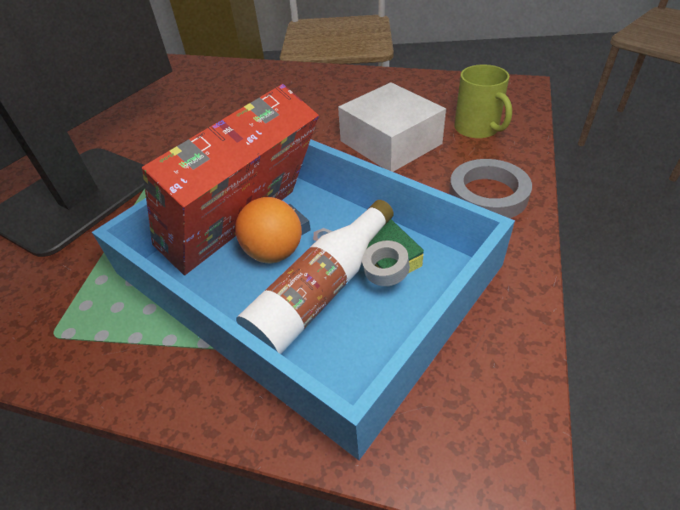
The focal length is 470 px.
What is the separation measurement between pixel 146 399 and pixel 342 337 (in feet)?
0.714

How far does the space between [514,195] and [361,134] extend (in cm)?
25.5

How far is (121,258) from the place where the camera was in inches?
21.65

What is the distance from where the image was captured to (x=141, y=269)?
1.712ft

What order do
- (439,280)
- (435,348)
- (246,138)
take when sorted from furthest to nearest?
(439,280) > (246,138) > (435,348)

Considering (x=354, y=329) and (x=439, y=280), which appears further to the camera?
(x=439, y=280)

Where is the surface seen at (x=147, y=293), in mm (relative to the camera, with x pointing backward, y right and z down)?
(-576, -236, 47)

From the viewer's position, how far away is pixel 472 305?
544mm

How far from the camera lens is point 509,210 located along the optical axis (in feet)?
2.094

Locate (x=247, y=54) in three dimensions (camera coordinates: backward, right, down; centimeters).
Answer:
(-245.8, -48.3, -104.7)

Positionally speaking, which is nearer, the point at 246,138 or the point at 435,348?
the point at 435,348

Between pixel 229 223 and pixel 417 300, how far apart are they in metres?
0.254

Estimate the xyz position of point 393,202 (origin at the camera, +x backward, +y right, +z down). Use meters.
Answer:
(-0.628, 0.072, -0.070)

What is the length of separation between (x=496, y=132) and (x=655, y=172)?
1514 millimetres

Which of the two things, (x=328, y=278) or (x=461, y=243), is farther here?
(x=461, y=243)

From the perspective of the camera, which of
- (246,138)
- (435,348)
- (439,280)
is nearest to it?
(435,348)

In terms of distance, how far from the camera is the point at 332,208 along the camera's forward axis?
2.230 feet

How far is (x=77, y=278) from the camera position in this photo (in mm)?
622

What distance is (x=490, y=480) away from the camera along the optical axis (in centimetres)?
41.8

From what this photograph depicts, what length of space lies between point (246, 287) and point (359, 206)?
205 mm

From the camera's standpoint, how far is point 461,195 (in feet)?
2.146

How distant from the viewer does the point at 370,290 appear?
570mm

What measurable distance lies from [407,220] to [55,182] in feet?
1.652
